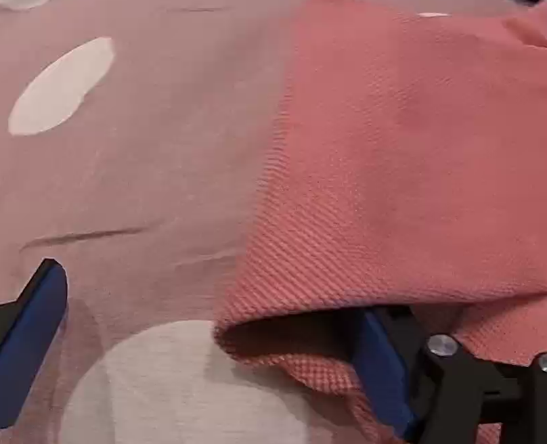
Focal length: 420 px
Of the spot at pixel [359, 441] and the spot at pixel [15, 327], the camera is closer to the spot at pixel [15, 327].
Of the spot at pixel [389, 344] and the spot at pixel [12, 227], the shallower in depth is the spot at pixel [389, 344].
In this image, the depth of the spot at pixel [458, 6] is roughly 212 mm.
